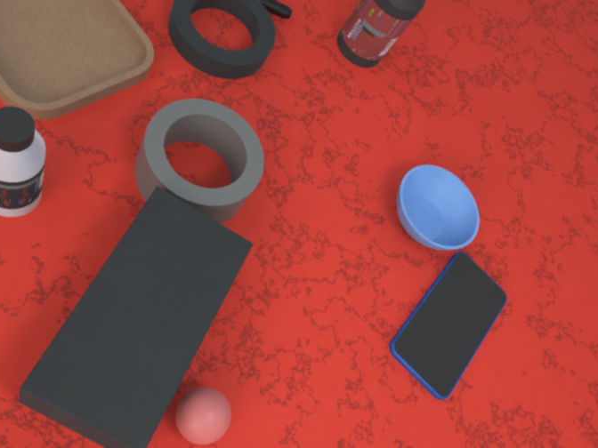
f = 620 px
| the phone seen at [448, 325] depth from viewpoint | 62.4 centimetres. |
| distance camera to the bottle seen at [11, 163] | 43.8 centimetres. |
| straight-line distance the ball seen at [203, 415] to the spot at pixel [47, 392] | 11.2 centimetres. |
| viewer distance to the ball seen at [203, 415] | 45.8 centimetres. |
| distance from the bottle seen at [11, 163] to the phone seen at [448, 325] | 42.8 centimetres. |
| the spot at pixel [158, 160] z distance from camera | 52.5 centimetres. |
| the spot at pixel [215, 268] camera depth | 49.6 centimetres. |
